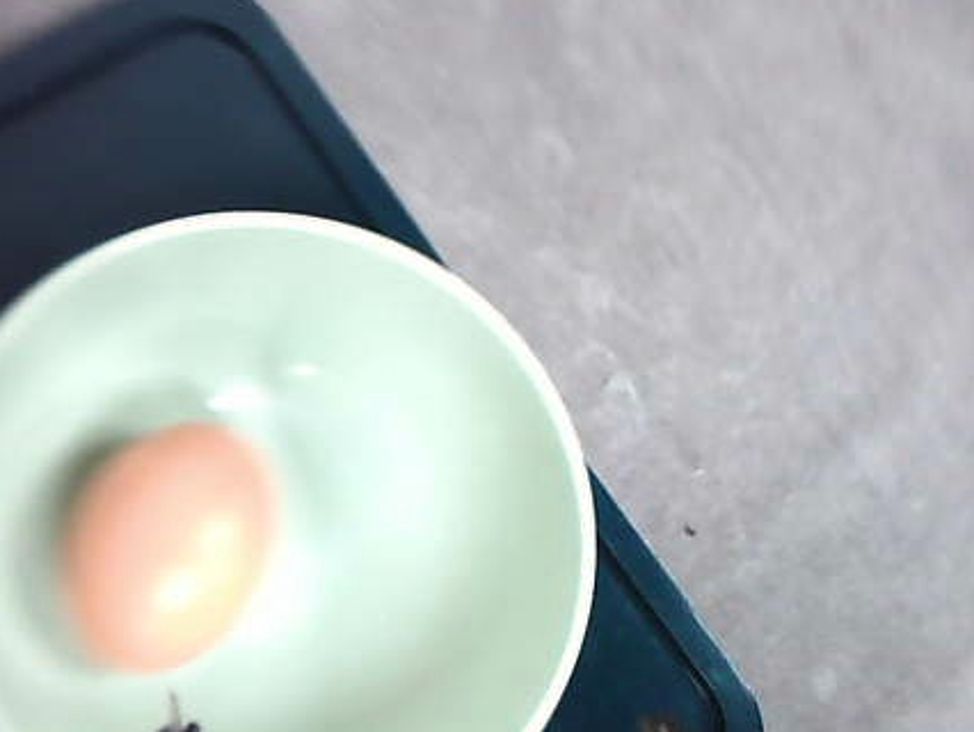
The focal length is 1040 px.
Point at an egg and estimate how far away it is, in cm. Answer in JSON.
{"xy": [177, 515], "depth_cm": 24.4}
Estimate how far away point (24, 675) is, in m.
0.208
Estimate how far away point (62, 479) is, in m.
0.235
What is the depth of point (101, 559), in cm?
23.3
